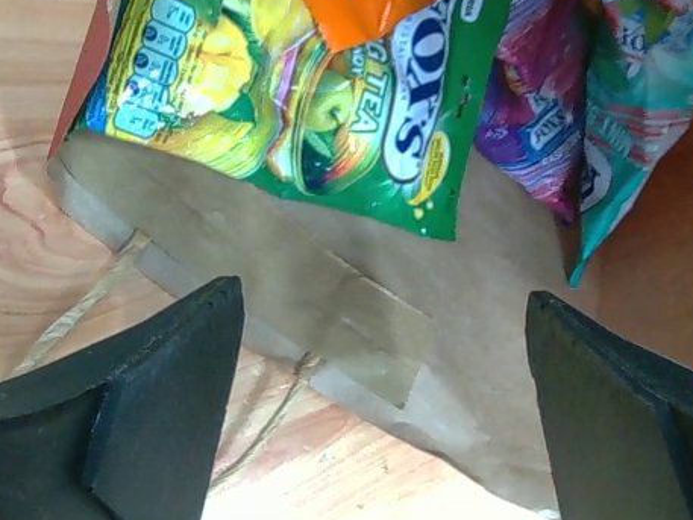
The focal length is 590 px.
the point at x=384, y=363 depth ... 24.6 cm
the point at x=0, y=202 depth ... 17.7 cm
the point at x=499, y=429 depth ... 27.7 cm
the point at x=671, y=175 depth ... 30.3 cm
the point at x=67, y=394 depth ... 8.0 cm
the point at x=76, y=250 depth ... 18.7 cm
